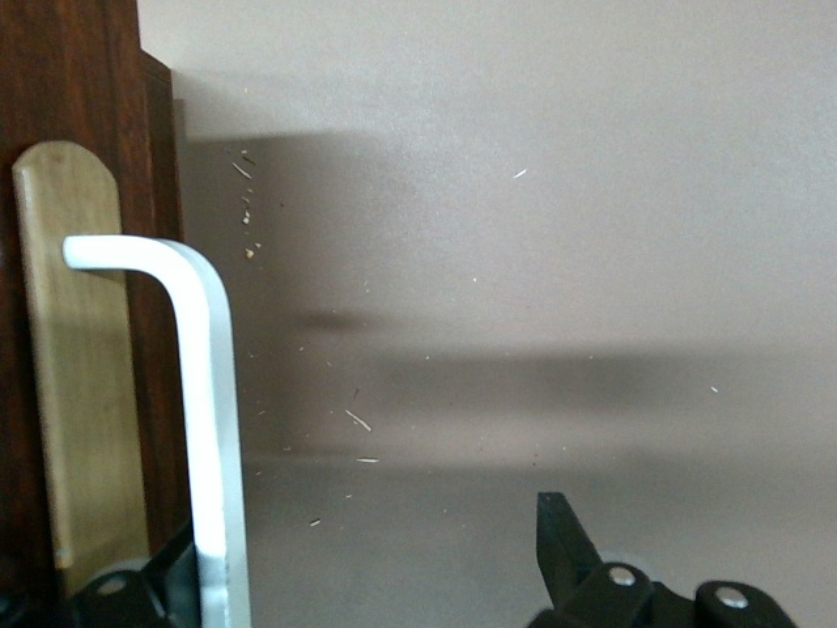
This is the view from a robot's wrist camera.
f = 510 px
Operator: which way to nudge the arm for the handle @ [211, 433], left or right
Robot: left
